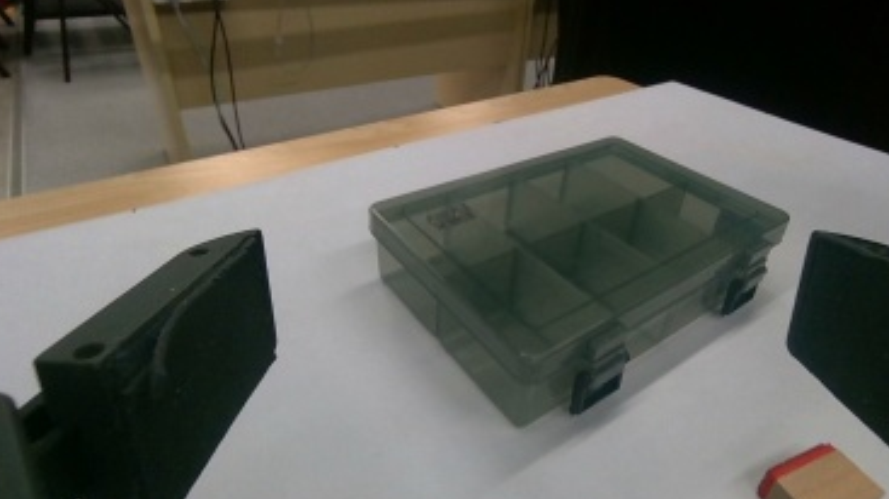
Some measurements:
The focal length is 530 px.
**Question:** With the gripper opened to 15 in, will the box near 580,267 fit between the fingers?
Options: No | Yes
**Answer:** Yes

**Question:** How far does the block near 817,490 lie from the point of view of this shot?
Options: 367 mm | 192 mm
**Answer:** 192 mm

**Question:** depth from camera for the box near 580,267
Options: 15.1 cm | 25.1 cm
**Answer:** 25.1 cm

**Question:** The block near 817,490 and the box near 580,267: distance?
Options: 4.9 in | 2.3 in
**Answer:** 4.9 in

